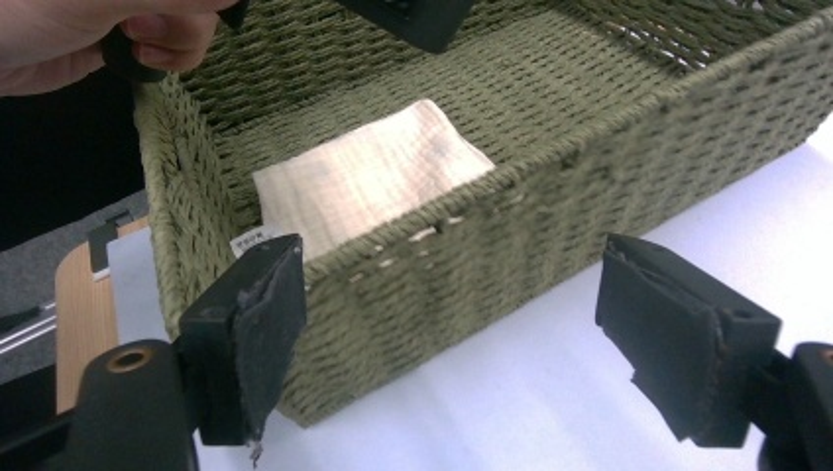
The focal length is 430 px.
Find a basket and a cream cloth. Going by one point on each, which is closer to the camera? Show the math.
Basket: at (629, 122), depth ≈ 15.4 cm
Cream cloth: at (342, 189), depth ≈ 27.5 cm
Comparison: 15.4 < 27.5
Answer: basket
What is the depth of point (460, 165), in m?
0.265
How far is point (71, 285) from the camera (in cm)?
30.8
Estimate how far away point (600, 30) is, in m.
0.395
